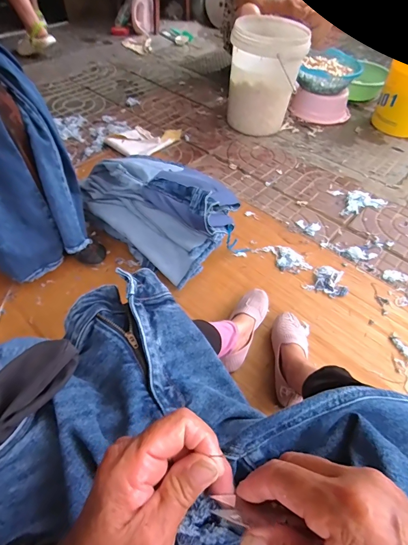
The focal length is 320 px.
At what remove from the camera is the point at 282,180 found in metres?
1.286

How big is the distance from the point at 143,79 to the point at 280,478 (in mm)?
2420

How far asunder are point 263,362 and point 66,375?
0.564 m

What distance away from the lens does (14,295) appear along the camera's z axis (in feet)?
2.923

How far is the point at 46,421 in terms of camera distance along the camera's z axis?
0.977 ft

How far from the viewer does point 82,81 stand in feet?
6.868

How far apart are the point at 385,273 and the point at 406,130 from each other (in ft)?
3.677

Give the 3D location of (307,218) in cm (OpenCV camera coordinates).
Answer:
(36.7, -19.0, 112.4)

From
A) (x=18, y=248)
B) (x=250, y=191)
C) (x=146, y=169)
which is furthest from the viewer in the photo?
(x=250, y=191)

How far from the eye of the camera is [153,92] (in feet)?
6.330

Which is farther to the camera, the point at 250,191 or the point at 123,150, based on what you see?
the point at 123,150

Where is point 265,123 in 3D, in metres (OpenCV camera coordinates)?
(0.288, -0.702, 1.497)

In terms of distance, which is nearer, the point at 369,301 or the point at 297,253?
the point at 369,301

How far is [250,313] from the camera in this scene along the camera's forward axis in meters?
0.766

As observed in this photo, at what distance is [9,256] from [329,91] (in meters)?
1.661

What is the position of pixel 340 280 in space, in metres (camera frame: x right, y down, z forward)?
(0.398, 0.022, 0.924)

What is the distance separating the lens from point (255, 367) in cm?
77.2

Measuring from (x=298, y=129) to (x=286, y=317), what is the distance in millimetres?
1222

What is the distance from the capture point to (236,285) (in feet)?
2.998

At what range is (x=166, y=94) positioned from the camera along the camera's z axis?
6.260ft

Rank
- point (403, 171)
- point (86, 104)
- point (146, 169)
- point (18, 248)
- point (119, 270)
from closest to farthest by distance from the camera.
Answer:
point (119, 270) < point (18, 248) < point (146, 169) < point (403, 171) < point (86, 104)

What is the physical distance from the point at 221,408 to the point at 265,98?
4.723ft

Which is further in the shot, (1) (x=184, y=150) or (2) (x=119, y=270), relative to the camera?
(1) (x=184, y=150)
